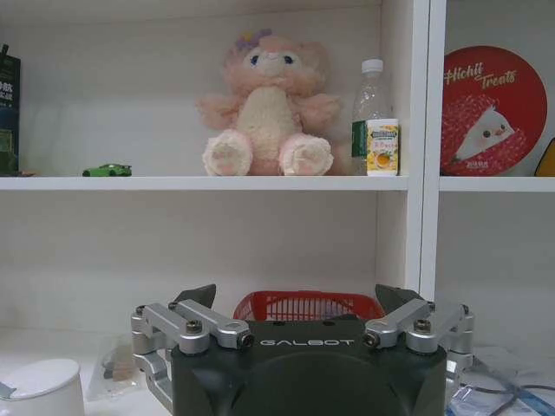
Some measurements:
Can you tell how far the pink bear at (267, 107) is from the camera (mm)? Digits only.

559

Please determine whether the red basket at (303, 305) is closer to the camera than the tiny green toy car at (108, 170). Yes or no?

no

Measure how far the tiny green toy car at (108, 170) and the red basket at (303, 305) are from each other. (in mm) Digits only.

443

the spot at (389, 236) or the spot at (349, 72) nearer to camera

spot at (389, 236)

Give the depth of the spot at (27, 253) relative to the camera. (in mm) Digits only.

774

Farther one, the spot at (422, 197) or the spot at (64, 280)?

spot at (64, 280)

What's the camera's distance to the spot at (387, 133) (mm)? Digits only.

470

